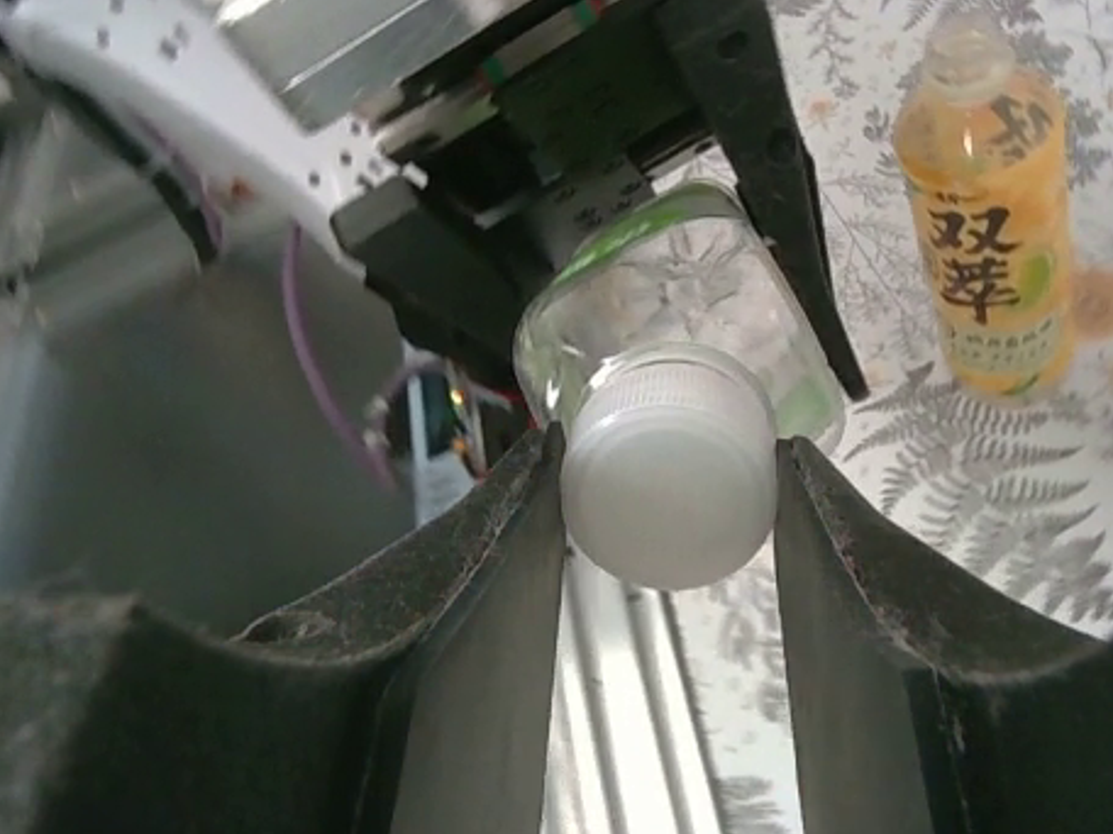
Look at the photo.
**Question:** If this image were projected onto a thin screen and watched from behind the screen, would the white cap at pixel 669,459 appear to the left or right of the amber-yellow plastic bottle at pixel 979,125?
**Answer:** right

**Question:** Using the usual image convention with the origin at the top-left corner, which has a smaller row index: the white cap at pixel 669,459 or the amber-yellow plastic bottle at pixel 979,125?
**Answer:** the amber-yellow plastic bottle

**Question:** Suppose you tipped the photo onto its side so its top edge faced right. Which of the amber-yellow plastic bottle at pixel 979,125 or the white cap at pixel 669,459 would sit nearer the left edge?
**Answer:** the white cap

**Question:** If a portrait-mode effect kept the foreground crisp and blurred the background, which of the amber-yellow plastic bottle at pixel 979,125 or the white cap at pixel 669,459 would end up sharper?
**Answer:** the white cap

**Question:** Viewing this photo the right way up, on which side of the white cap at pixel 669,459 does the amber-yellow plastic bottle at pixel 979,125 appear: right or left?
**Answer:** right

